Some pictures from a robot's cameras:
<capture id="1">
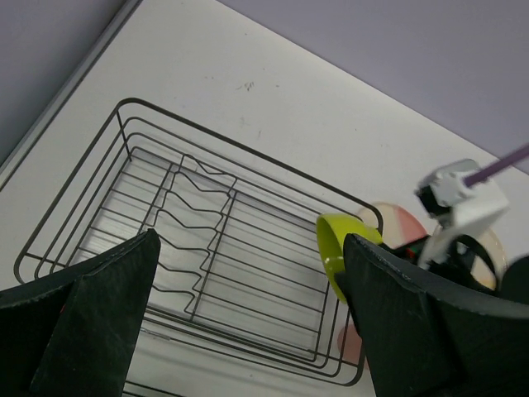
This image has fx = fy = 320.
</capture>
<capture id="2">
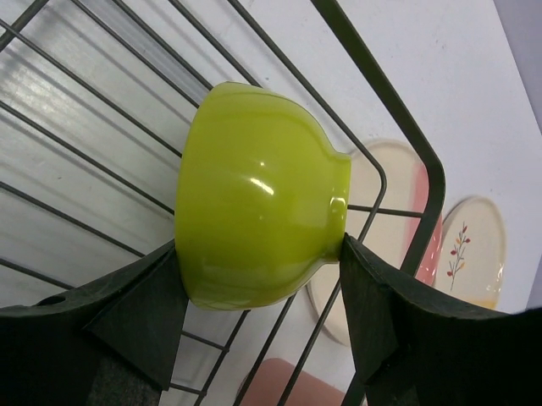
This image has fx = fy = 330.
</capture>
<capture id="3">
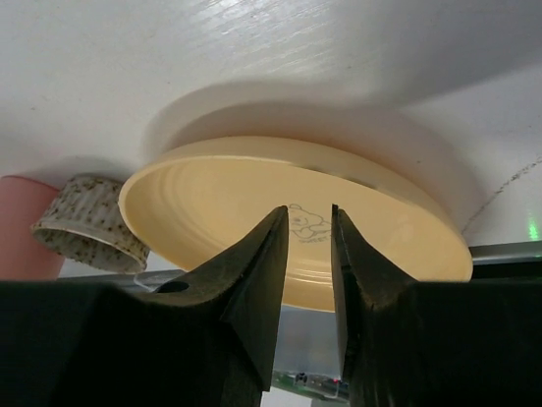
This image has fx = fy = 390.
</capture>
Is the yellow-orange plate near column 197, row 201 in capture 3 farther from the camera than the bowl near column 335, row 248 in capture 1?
no
